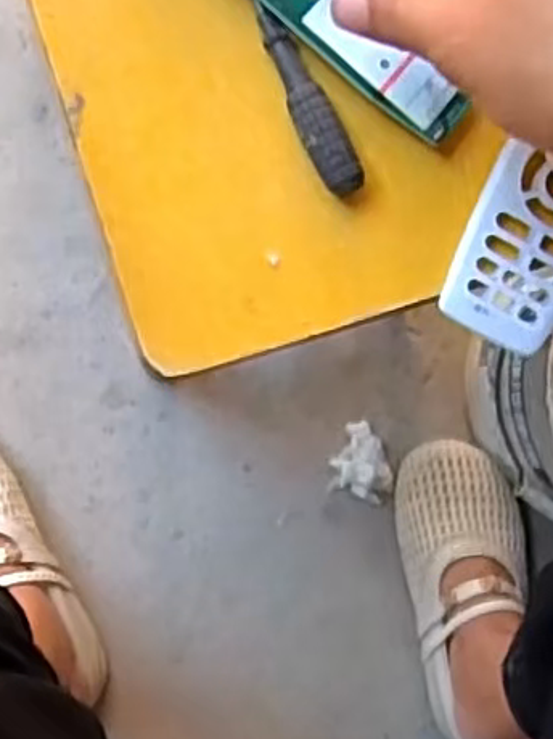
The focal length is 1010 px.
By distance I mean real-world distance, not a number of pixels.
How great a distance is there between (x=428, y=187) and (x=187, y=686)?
54.5 cm

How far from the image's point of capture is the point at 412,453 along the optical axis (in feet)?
2.68

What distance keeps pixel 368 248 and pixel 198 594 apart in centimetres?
48.7

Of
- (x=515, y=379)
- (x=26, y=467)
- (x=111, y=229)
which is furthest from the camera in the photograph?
(x=26, y=467)

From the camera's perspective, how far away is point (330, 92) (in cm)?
38.3

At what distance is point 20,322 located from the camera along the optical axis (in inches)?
31.27

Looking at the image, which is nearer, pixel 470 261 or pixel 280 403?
pixel 470 261

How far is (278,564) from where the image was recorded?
81.2 cm

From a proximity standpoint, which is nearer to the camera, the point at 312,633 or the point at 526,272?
the point at 526,272

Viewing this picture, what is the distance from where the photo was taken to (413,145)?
1.271 feet

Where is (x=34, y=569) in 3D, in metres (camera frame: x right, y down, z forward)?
(-0.177, 0.146, 0.729)

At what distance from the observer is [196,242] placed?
379mm

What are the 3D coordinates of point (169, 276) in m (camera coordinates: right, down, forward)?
(-0.040, -0.035, 0.377)

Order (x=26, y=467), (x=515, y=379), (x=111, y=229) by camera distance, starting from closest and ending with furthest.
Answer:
(x=111, y=229) < (x=515, y=379) < (x=26, y=467)

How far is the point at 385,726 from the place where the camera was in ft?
2.70

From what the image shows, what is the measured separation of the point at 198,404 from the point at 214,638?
0.19 metres

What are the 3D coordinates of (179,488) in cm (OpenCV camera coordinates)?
(-7.9, 9.6, 80.8)

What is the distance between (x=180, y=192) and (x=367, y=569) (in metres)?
0.51

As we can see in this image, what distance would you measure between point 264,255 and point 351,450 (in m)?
0.45

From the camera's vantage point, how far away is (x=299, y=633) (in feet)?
2.69

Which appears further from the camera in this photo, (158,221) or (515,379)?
(515,379)

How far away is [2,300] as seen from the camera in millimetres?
792

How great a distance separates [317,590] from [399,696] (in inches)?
4.42
